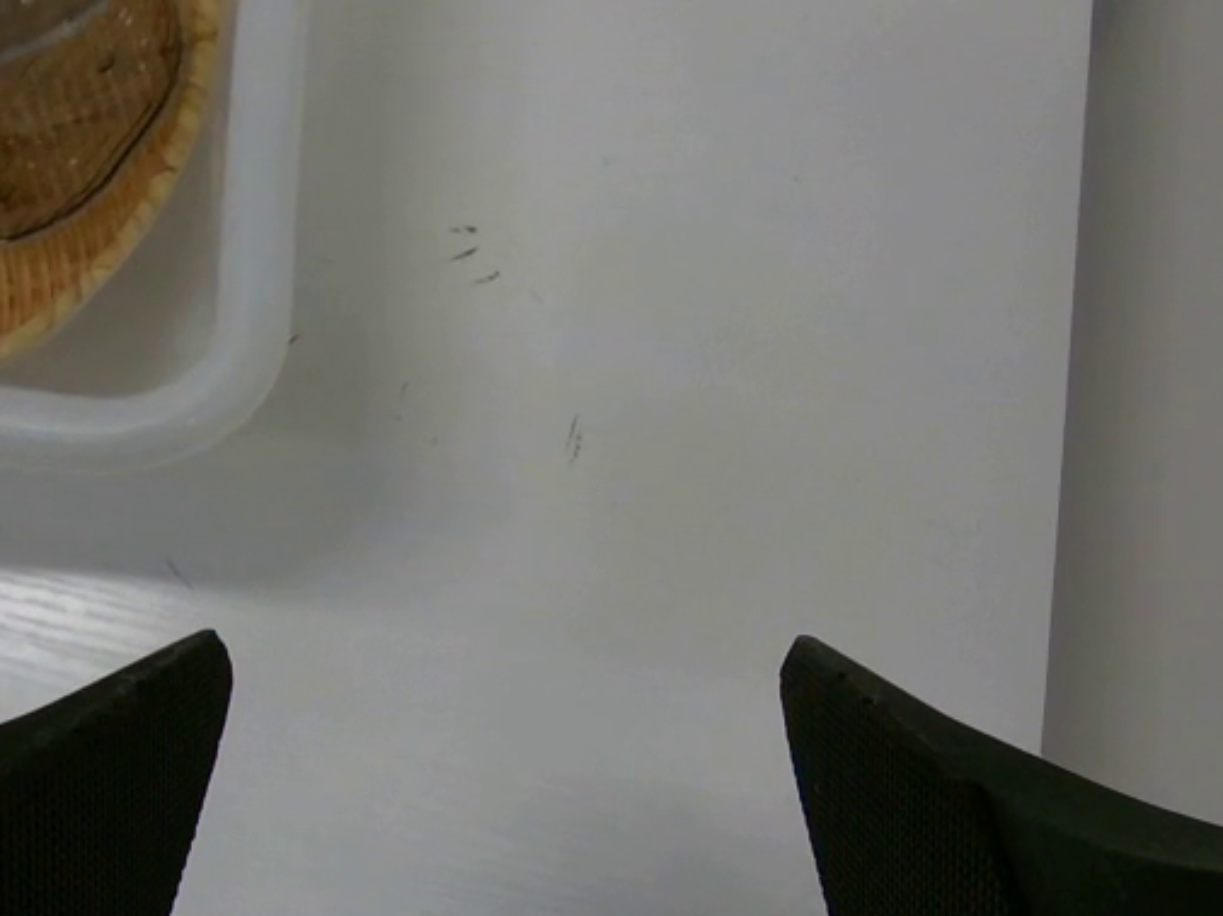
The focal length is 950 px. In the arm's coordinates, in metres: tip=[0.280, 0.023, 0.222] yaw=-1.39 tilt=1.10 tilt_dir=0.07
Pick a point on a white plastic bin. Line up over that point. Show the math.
White plastic bin: pixel (59, 405)
Where the gripper would land: (397, 706)
Error right in the image ≈ -0.094 m
Error up in the image ≈ 0.065 m
Image right, in the arm's axes = (cos(yaw), sin(yaw)) = (cos(-1.39), sin(-1.39)) = (0.180, -0.984)
Image up, in the arm's axes = (-sin(yaw), cos(yaw)) = (0.984, 0.180)
Move = error right × image right + error up × image up = -0.094 × (0.180, -0.984) + 0.065 × (0.984, 0.180) = (0.047, 0.104) m
Target = tip + move = (0.280, 0.023) + (0.047, 0.104) = (0.327, 0.127) m
Distance to move = √(0.047² + 0.104²) = 0.114 m
Lined up to begin with (within 0.02 m)? 0.114 ≥ 0.02, so no
